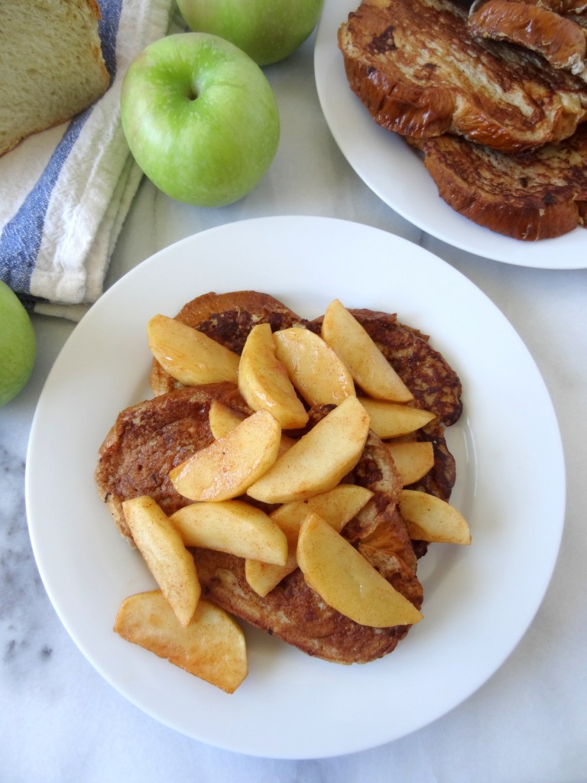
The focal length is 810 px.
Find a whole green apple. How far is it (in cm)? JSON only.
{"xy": [199, 119], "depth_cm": 41.5}
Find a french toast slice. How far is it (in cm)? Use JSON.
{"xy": [222, 572], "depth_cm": 38.1}
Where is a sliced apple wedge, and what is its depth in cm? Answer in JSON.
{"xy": [188, 642], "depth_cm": 37.1}
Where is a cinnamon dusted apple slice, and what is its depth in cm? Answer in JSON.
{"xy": [164, 555], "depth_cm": 36.9}
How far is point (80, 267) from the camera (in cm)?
44.5
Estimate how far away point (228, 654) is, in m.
0.372
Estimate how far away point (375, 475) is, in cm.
37.4
